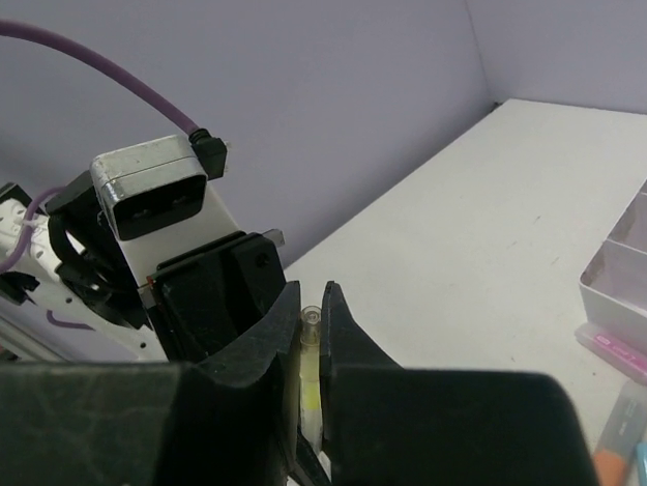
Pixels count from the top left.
Which is farther out, the surface at (209, 315) or the surface at (40, 93)?
The surface at (40, 93)
Which is farther out, the surface at (127, 40) or the surface at (505, 19)?
The surface at (505, 19)
Which is farther out, the surface at (413, 140) or the surface at (23, 81)?
The surface at (413, 140)
Estimate the distance between the camera and the surface at (194, 362). Roughly is fine.
Approximately 0.19 m
Please give distance of the surface at (413, 140) from the surface at (194, 362). Roughly is fine.
Approximately 0.77 m
